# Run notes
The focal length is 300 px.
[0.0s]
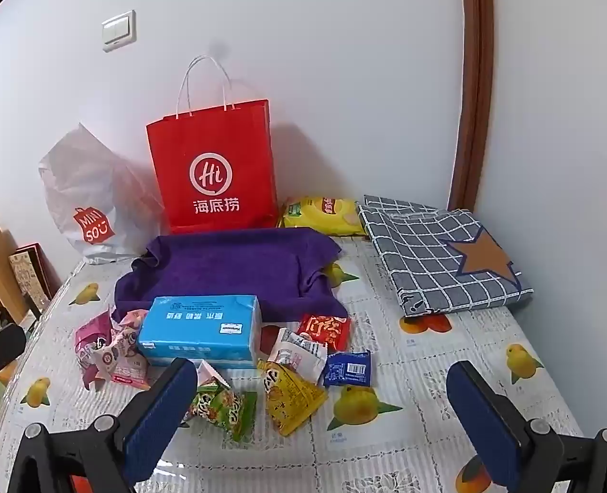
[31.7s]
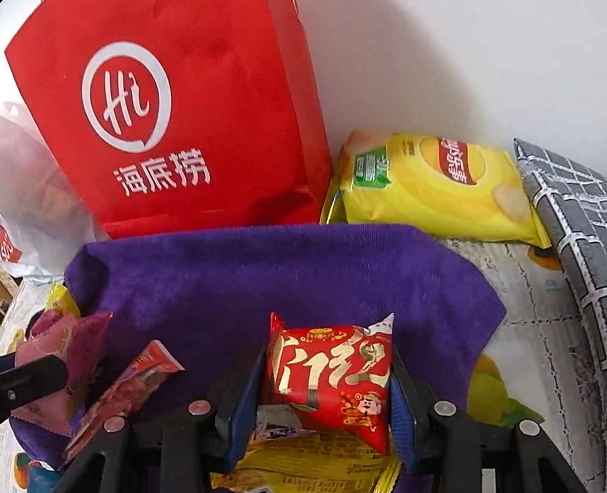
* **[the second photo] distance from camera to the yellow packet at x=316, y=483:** 8.3cm
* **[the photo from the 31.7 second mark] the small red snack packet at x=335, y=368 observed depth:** 9.2cm
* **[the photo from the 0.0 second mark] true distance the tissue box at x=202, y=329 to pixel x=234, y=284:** 15.9cm
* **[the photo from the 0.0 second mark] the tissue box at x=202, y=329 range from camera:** 32.7cm
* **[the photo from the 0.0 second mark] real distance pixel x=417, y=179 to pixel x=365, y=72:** 28.8cm
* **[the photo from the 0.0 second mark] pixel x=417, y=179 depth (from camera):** 67.8cm
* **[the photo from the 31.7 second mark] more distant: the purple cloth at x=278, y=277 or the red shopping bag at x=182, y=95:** The purple cloth
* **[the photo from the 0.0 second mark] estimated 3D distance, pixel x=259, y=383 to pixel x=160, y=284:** 28.2cm
